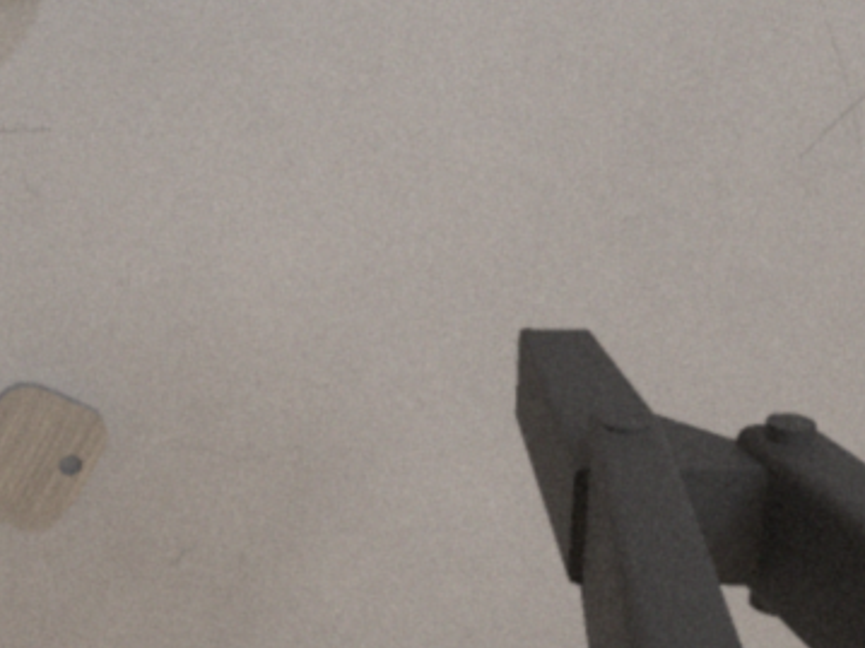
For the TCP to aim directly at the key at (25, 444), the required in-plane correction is 4.4 centimeters to the left and 3.9 centimeters down.
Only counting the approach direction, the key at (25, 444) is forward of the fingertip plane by 7.2 centimeters.
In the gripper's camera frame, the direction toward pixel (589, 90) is up.
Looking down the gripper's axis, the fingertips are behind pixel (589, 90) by 10.5 centimeters.
